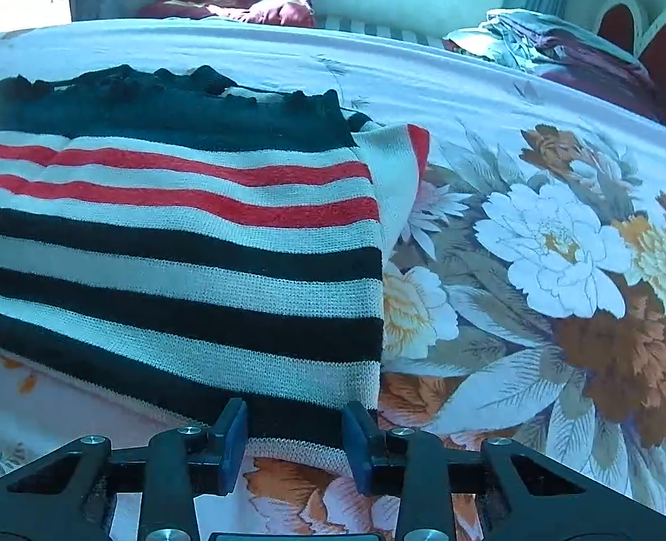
| farther item, the dark red pillow located at (233,6) vs pixel (118,248) | The dark red pillow located at (233,6) |
| pixel (373,245) depth estimate | 20.6 centimetres |
| further back: pixel (254,109) or pixel (25,5) | Pixel (25,5) |
| pixel (525,249) depth value | 26.5 centimetres |
| 3D dist the dark red pillow located at (233,6) to pixel (25,5) | 288.5 centimetres |
